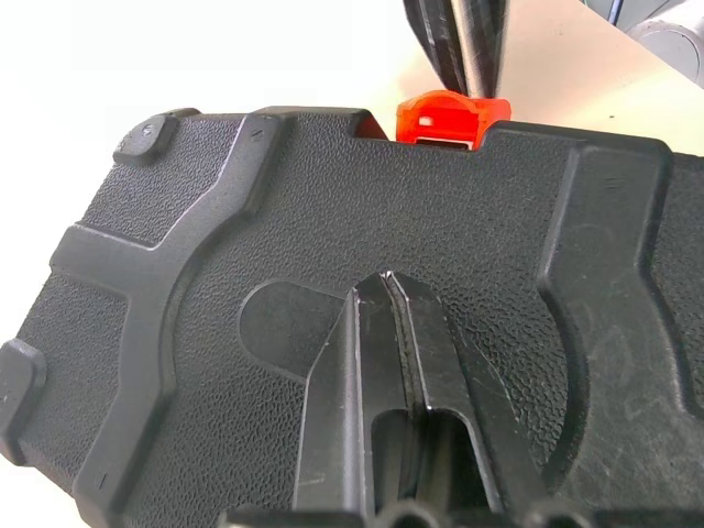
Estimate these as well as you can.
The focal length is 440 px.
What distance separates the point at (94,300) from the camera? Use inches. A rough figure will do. 6in.
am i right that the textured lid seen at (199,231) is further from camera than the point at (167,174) No.
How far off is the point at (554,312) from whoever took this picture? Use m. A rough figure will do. 0.09m.
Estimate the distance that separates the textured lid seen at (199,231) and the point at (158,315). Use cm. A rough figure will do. 3cm.
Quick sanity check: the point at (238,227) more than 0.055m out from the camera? Yes.
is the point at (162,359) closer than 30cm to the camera Yes.
